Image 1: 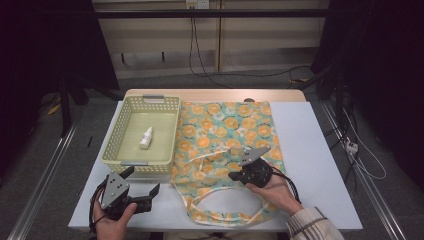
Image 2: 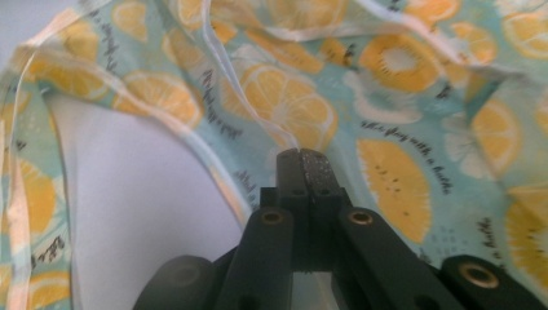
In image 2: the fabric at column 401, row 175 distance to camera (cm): 11.3
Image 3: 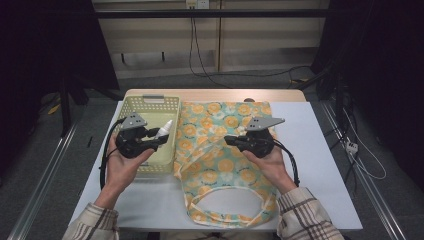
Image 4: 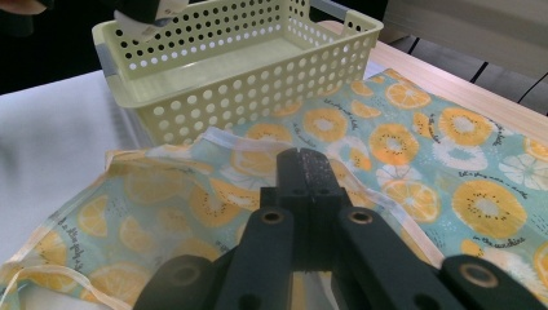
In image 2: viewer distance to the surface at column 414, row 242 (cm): 9.7
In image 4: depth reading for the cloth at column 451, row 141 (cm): 27.3
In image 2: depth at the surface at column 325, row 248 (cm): 8.0
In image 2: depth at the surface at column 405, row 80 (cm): 15.8
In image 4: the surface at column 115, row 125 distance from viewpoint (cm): 33.4
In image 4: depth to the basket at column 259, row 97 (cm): 28.6
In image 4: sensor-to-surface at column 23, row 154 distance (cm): 30.9
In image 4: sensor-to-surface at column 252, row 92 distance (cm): 27.7
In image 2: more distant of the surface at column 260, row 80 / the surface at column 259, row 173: surface at column 260, row 80
